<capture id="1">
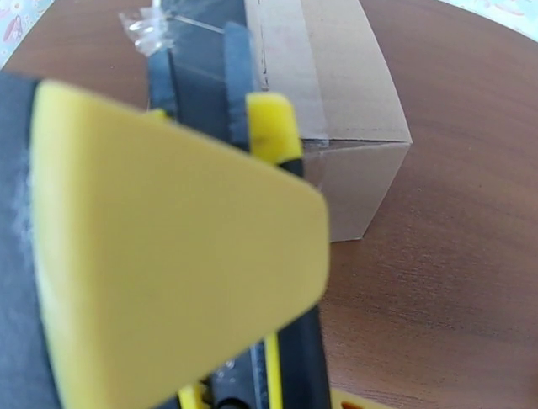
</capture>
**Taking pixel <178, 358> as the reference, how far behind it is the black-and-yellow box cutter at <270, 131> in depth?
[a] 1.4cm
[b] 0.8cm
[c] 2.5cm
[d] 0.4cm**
[c] 2.5cm

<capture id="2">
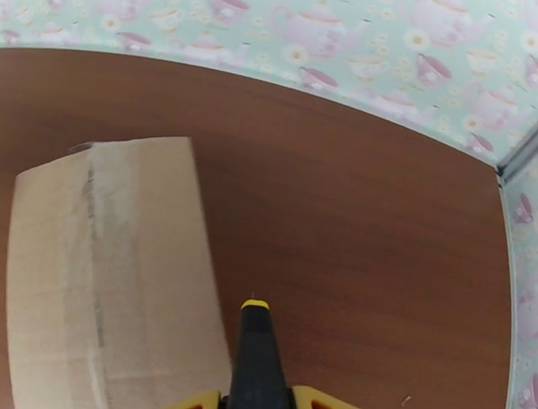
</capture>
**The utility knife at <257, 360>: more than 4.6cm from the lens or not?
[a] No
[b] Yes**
[b] Yes

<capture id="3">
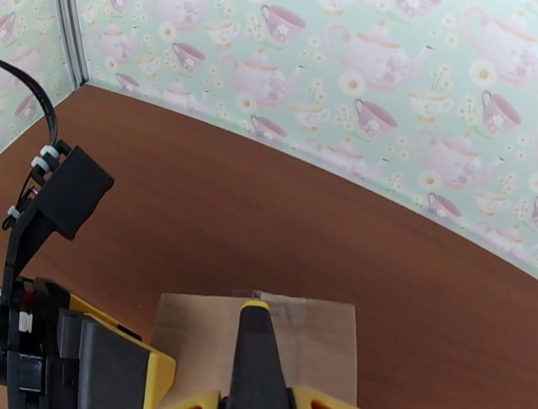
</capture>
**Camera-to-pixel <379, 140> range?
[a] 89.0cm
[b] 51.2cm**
[b] 51.2cm

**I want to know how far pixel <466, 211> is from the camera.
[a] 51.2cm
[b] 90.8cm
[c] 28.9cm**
[a] 51.2cm

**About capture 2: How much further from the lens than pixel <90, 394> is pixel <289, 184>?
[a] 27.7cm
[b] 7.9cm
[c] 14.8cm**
[a] 27.7cm

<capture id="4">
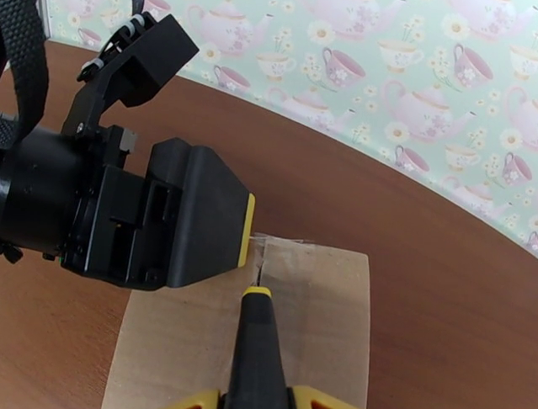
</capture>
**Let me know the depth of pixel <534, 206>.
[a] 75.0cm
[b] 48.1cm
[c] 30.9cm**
[b] 48.1cm

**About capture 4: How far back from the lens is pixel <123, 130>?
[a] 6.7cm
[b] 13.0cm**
[b] 13.0cm

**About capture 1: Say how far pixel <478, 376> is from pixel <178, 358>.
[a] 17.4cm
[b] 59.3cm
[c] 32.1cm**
[c] 32.1cm

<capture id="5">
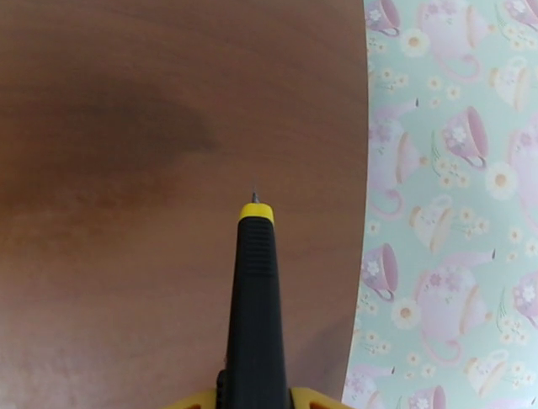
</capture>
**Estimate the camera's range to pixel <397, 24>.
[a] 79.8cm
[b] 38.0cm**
[b] 38.0cm

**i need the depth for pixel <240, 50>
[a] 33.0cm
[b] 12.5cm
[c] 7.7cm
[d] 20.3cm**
[d] 20.3cm

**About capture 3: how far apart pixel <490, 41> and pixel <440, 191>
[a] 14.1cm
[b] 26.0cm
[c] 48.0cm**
[b] 26.0cm

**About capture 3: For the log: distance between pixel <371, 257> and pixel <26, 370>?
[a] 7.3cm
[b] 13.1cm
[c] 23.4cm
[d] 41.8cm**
[d] 41.8cm

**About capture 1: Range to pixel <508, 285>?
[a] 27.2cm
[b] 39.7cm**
[a] 27.2cm

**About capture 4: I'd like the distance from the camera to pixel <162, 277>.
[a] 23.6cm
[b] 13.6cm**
[b] 13.6cm

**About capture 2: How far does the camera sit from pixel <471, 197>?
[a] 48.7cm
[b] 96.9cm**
[a] 48.7cm

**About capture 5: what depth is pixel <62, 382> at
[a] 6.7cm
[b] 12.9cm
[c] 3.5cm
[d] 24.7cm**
[b] 12.9cm

